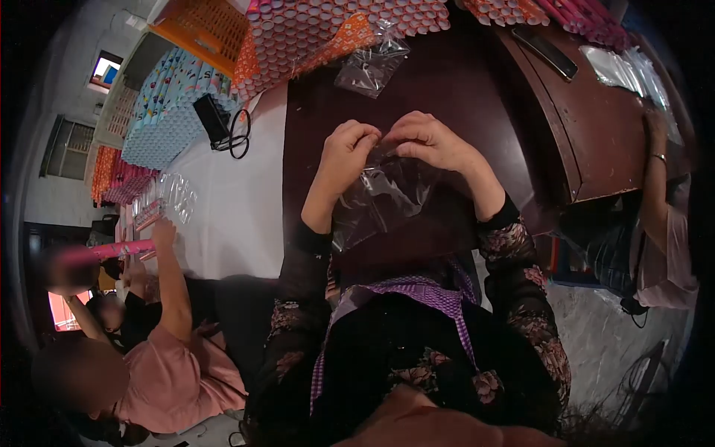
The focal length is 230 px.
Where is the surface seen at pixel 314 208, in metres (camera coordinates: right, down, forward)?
(-0.058, -0.022, 0.308)

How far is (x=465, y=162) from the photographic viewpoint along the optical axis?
0.902ft

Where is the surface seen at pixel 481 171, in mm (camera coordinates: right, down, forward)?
(172, -73, 278)

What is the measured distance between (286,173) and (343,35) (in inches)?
14.54

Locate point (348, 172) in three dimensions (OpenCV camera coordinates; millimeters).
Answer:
(-11, -69, 298)

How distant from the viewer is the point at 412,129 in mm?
289

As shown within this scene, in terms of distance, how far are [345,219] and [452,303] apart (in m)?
0.246

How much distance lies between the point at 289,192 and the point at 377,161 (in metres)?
0.227

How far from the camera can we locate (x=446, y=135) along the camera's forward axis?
0.264 metres

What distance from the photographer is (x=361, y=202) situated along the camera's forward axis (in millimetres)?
427

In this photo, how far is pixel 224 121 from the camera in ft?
1.943

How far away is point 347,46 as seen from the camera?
16.78 inches

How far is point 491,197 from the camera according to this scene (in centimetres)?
28.7

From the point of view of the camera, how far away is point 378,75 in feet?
1.463

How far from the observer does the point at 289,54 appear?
44.7cm
